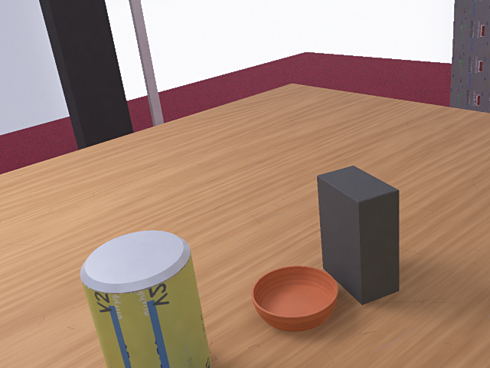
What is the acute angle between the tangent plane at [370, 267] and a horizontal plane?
90°
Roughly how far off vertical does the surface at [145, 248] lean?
90°
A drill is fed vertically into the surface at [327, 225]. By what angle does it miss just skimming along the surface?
0°
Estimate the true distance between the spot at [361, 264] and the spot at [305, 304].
6.3 cm
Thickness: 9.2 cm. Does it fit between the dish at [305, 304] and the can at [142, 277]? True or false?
False
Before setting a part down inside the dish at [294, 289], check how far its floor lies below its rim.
1.7 cm
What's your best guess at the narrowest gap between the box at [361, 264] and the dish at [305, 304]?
1.3 cm
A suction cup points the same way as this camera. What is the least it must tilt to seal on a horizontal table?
66°
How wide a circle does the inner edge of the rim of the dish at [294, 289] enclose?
7.1 cm
